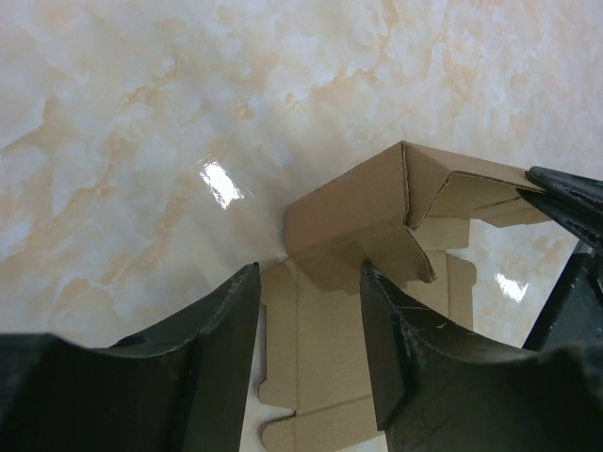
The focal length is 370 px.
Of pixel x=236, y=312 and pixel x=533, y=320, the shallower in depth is pixel x=236, y=312.
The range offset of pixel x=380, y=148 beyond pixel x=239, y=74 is 47 millimeters.
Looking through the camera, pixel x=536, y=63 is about 342 millimeters away.
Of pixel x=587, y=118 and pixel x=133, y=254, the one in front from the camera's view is pixel x=133, y=254.
